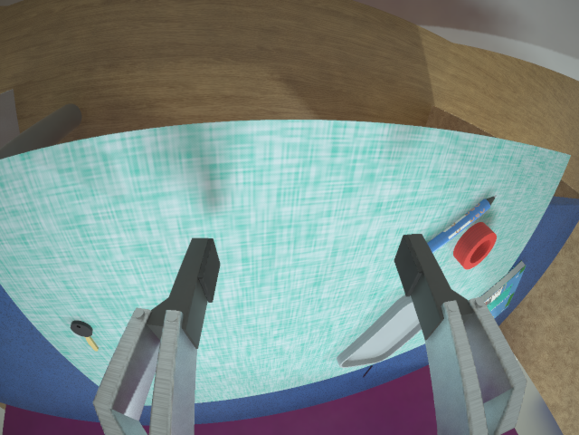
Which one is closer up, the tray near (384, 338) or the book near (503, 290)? The tray
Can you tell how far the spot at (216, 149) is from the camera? 12.9 cm
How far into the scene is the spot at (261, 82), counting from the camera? 78.9 cm
